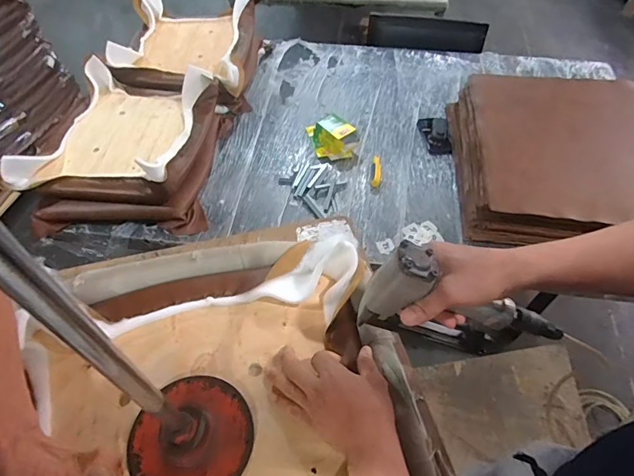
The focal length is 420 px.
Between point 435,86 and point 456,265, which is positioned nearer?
point 456,265

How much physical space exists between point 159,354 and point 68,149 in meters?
0.858

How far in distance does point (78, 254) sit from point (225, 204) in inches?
17.71

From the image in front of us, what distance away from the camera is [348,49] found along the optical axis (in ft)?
5.515

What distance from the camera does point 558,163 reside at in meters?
1.134

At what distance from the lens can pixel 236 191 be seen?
120.3 centimetres

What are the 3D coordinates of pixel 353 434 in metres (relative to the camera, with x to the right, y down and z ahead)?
(0.039, 0.210, 0.447)

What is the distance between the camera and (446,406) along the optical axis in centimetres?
131.5

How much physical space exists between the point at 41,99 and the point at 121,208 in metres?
1.681

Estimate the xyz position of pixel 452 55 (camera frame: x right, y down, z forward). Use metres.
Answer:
(0.542, -0.729, 1.665)

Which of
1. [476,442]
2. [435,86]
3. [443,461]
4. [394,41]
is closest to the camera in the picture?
[443,461]

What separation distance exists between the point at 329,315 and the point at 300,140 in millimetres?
872

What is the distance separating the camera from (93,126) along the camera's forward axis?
123.1cm

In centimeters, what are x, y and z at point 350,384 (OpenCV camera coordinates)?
(3.8, 16.8, 47.9)

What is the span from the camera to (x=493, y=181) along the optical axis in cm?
108.3

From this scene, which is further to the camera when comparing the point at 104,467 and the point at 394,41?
the point at 394,41

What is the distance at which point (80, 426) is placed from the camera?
1.712 feet

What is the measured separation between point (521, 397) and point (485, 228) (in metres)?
0.621

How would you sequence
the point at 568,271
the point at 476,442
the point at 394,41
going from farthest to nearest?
the point at 394,41
the point at 476,442
the point at 568,271

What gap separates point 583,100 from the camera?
1309mm

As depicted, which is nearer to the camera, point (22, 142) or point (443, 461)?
point (443, 461)

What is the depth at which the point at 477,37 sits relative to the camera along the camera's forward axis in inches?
68.66

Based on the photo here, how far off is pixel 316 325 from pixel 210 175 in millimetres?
792
